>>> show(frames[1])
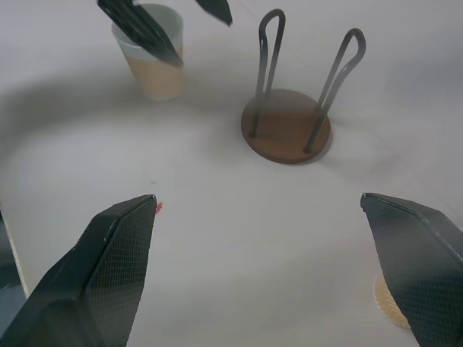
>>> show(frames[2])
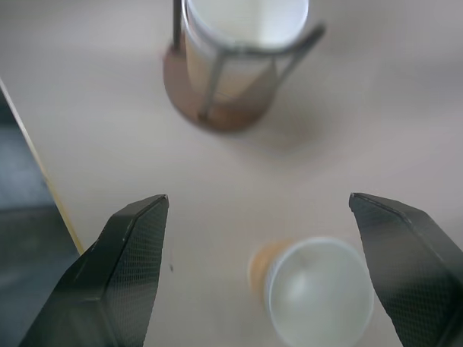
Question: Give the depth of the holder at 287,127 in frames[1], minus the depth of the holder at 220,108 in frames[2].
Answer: 7.5 cm.

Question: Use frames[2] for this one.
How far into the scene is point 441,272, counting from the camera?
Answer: 6.2 cm.

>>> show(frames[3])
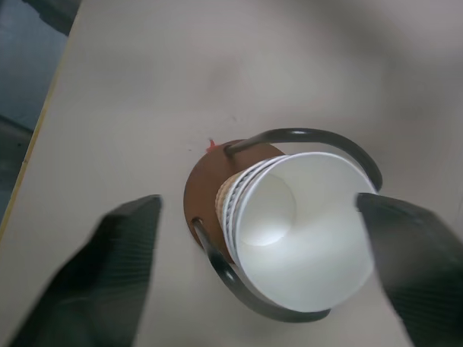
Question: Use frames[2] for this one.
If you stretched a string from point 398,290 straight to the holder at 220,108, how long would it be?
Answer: 22.9 cm.

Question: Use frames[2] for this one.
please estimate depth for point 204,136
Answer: 27.6 cm.

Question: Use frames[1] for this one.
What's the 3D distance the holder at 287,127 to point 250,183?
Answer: 8.5 cm.

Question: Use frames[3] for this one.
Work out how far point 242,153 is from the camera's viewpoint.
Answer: 25.7 cm.

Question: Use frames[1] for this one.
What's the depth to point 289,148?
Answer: 34.0 cm.

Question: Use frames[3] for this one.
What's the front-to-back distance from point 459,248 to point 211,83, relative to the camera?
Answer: 19.0 cm.

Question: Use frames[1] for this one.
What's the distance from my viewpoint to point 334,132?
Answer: 36.2 cm.

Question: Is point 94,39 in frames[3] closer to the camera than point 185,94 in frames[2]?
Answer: Yes.

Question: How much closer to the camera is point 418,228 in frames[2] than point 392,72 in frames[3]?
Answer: 21.9 cm.

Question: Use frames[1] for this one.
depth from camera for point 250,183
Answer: 32.3 cm.

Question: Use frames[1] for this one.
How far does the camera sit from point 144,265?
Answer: 8.8 cm.

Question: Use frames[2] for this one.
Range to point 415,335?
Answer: 6.9 cm.

